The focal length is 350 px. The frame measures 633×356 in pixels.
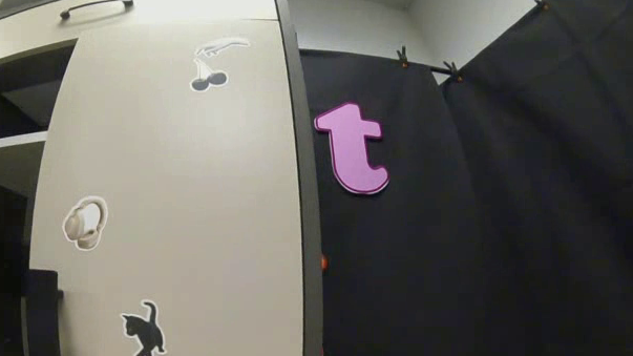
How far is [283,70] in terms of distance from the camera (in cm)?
35.4

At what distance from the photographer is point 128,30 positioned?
0.349m

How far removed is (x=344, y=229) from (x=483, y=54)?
78.7 cm

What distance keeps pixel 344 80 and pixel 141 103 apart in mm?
769

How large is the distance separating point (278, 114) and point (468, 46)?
160.0 centimetres

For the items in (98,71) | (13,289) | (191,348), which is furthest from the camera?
(13,289)

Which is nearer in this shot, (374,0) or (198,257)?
(198,257)

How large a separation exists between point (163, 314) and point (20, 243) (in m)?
0.505

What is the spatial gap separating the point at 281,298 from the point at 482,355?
2.379ft

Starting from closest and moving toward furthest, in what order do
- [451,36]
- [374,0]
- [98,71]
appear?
[98,71], [451,36], [374,0]

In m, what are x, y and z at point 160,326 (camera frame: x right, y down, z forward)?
(-0.124, 0.138, 0.231)

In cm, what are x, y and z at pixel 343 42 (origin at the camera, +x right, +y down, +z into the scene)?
(18.5, -80.7, 166.5)

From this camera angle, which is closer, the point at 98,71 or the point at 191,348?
the point at 191,348

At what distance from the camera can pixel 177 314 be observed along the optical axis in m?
0.239

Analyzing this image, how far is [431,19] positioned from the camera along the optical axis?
69.77 inches

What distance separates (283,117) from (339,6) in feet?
6.106

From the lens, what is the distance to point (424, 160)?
2.984 feet

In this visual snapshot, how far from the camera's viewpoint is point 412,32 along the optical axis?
1857 millimetres

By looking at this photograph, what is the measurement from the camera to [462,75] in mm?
1032

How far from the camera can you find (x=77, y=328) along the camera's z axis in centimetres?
20.9

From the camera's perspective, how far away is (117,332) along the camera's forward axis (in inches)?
8.59

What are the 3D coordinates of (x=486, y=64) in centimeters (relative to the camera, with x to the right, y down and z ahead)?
(55.9, -41.3, 91.6)

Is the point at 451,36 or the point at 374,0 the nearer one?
the point at 451,36
